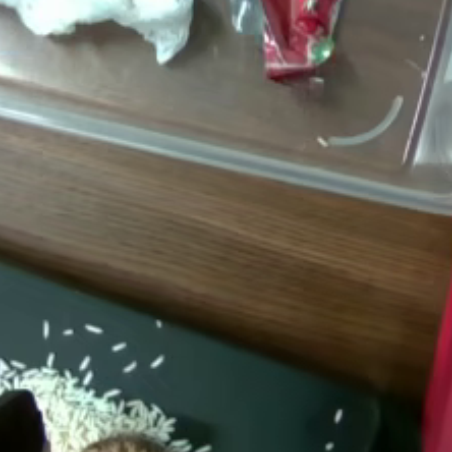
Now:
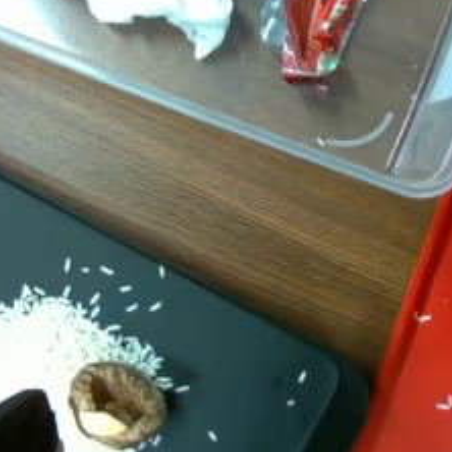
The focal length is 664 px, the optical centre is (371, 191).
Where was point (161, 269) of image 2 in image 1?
[157, 322]
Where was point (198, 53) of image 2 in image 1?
[160, 57]
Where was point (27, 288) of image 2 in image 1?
[3, 363]
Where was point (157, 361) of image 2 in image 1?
[169, 423]
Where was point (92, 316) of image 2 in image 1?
[85, 384]
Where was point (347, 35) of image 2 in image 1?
[336, 11]
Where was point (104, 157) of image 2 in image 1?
[69, 197]
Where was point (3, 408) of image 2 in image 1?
on the gripper
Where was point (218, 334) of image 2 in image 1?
[235, 383]
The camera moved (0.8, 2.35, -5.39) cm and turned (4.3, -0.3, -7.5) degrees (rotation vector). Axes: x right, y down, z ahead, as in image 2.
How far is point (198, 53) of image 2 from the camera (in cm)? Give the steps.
Same point in image 1: (160, 57)
Lens distortion: small
Without the rotation = (160, 57) rotated by (-4.3, 0.3, 7.5) degrees = (182, 83)
Parallax in y = 83 − 53 = 30 px
Pixels from centre = 83 − 191 = -108 px
Depth = (focal length × move down − pixels from centre × move ahead) ÷ parallax = (664 × 2.35 − (-108) × (-5.39)) ÷ 30 = (1560.4 − 582.12) ÷ 30 = 978.28 ÷ 30 = 32.6 cm
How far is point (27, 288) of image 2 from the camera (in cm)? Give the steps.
Same point in image 1: (3, 363)
Lens distortion: small
Without the rotation = (3, 363) rotated by (-4.3, 0.3, 7.5) degrees = (-23, 366)
Parallax in y = 366 − 288 = 78 px
Pixels from centre = 366 − 191 = 175 px
Depth = (focal length × move down − pixels from centre × move ahead) ÷ parallax = (664 × 2.35 − 175 × (-5.39)) ÷ 78 = (1560.4 − (-943.25)) ÷ 78 = 2503.65 ÷ 78 = 32.1 cm
